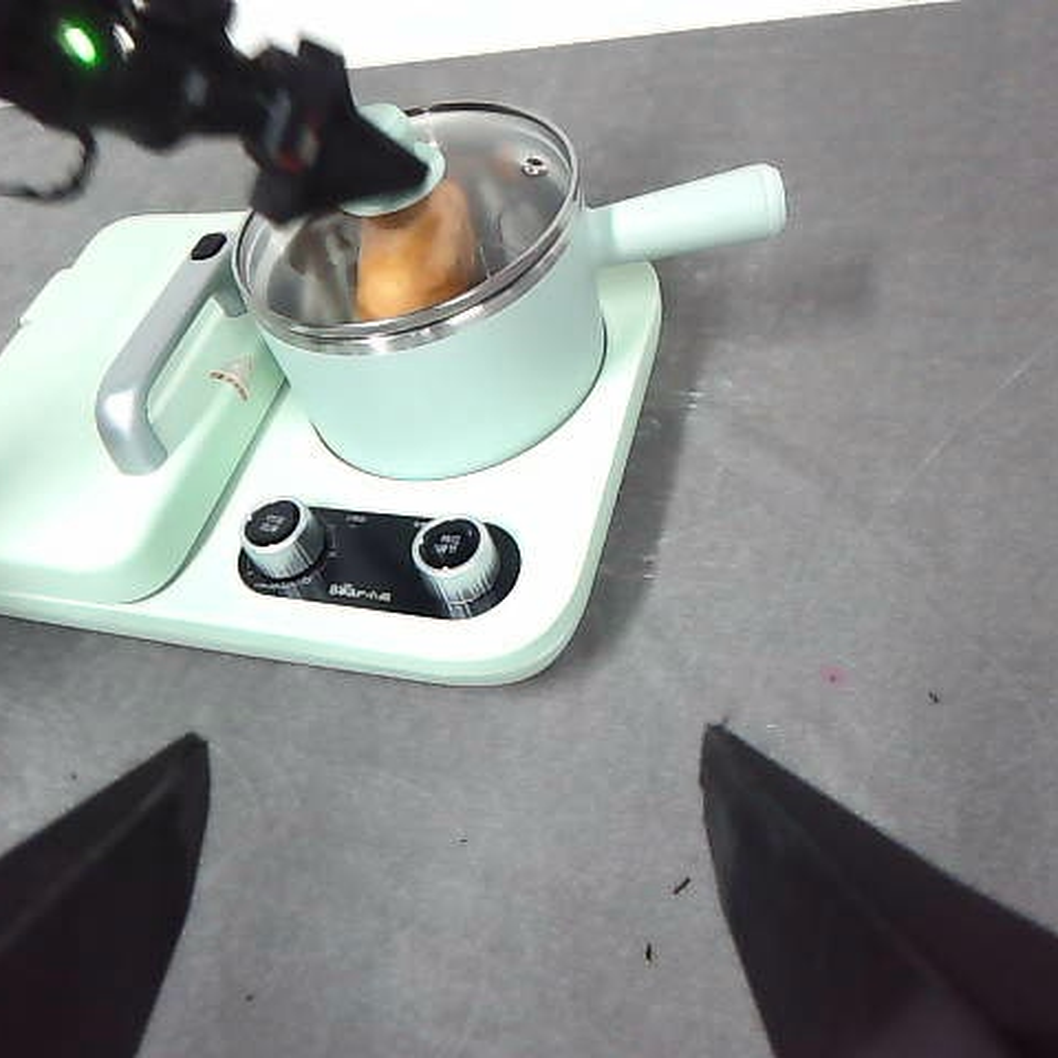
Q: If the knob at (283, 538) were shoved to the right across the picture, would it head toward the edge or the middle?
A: the middle
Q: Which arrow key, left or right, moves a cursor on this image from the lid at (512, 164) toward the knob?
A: left
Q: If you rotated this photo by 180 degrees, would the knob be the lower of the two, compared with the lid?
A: no
